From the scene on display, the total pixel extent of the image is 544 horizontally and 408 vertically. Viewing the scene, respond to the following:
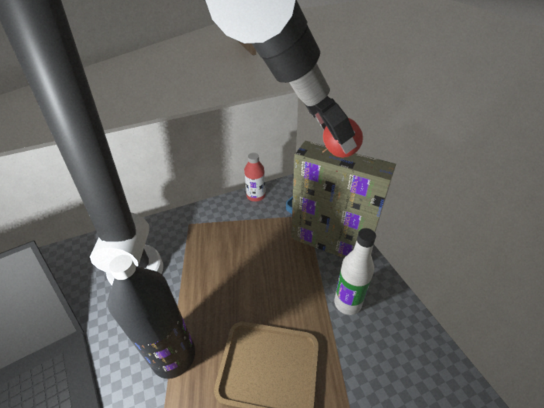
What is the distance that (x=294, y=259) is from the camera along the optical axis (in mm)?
816

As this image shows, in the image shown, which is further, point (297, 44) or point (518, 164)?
point (518, 164)

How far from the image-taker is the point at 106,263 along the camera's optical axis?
68.4 cm

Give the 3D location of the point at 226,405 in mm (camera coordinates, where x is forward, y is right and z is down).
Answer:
(583, -80, 355)

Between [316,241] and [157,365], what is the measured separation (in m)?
0.439

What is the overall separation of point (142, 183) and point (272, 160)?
438 millimetres

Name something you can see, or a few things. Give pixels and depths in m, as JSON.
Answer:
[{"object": "bottle", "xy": [150, 317], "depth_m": 0.473}, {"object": "box", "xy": [336, 197], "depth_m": 0.697}]

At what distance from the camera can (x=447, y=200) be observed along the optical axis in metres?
1.914

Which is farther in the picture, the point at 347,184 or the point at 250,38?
the point at 347,184

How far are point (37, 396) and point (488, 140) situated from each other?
2.728m

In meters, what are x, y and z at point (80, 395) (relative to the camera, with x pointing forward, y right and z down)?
(0.597, -0.348, 0.347)

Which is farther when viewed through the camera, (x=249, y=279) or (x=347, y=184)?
(x=249, y=279)

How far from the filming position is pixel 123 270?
0.430 metres

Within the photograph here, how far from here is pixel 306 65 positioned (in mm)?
415

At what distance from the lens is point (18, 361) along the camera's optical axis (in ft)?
2.085

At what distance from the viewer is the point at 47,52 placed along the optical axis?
0.407m

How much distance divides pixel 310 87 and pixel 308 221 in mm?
403

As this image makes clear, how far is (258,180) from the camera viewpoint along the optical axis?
91.2 centimetres
